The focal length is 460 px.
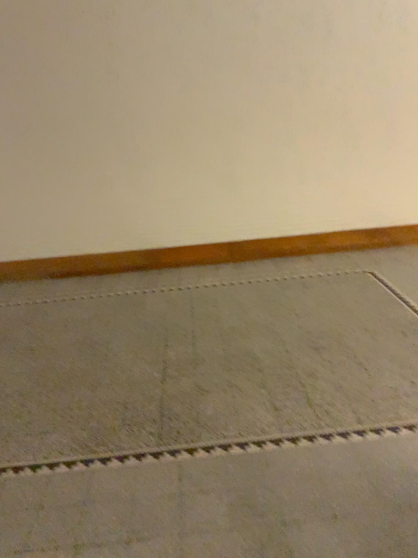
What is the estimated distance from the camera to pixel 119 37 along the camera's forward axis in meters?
4.04

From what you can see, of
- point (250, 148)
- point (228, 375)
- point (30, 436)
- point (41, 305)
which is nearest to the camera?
point (30, 436)

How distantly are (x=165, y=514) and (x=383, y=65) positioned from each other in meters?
4.10

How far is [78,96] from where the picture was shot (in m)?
4.19

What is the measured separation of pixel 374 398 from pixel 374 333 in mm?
781

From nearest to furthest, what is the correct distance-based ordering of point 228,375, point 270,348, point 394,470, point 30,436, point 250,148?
point 394,470
point 30,436
point 228,375
point 270,348
point 250,148

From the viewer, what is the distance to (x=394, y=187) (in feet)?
15.1

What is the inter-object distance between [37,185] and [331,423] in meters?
3.48

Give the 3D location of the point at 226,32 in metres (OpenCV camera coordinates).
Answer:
(0.16, -2.12, 4.08)

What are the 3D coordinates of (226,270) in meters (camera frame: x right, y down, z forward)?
(0.18, -0.03, 4.64)

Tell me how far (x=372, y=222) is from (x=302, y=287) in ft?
4.08

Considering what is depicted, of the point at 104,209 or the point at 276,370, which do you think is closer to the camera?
the point at 276,370

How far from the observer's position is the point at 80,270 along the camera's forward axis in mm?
4738

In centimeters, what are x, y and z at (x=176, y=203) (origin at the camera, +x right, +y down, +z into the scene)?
(-31, -69, 457)

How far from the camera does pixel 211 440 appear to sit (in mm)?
2279

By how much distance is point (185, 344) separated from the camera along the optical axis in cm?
327

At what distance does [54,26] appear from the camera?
13.1ft

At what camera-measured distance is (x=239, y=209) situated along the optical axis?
4.62 metres

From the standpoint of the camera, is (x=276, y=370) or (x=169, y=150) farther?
(x=169, y=150)

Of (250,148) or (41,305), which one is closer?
(41,305)

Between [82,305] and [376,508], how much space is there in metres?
2.95

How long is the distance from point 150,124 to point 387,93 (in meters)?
2.23

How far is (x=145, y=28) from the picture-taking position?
403 cm
